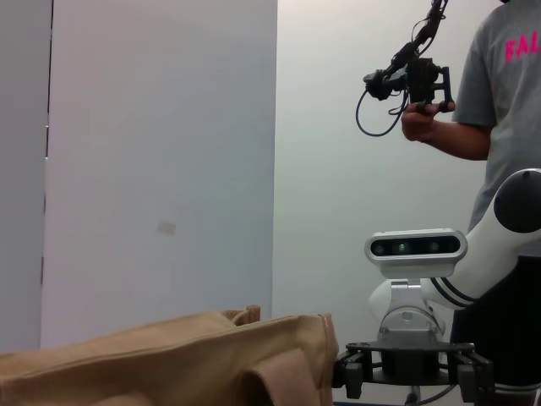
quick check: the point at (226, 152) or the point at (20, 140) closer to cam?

The point at (20, 140)

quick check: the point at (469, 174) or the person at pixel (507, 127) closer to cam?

The person at pixel (507, 127)

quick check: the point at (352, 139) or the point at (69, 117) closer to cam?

The point at (69, 117)

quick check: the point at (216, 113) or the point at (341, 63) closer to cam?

The point at (216, 113)

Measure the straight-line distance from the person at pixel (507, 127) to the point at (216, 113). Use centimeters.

About 61.1 cm

